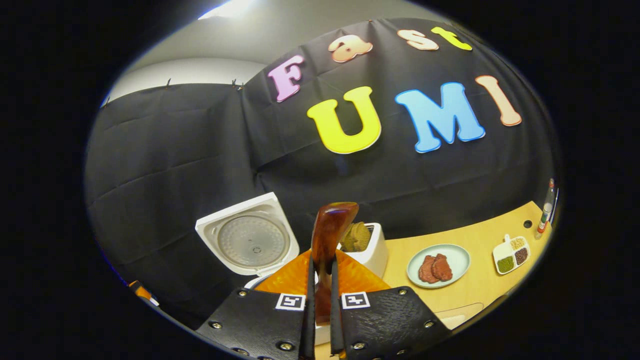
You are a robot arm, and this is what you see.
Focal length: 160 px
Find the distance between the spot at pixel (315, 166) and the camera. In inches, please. Approximately 32.2 inches.
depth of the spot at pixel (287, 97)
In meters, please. Estimated at 0.790 meters.
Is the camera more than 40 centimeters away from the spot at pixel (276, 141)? Yes
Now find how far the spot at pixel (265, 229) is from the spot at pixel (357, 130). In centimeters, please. Best guess: 57.9 centimeters.
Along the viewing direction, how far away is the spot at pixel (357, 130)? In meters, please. Around 0.670 meters.
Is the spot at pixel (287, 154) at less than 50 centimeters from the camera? No
